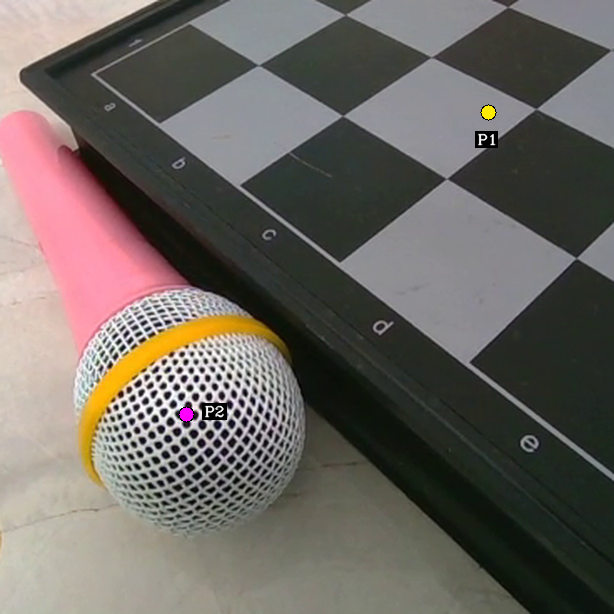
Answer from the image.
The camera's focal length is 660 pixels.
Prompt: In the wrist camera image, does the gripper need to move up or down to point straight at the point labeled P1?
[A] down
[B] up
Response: [B] up

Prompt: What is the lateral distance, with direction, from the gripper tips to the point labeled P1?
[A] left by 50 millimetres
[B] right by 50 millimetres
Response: [B] right by 50 millimetres

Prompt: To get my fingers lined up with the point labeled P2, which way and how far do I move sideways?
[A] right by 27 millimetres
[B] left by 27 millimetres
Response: [B] left by 27 millimetres

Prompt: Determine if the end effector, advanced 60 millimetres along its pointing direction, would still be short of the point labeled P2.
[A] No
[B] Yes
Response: [A] No

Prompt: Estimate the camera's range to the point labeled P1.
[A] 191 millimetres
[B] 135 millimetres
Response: [A] 191 millimetres

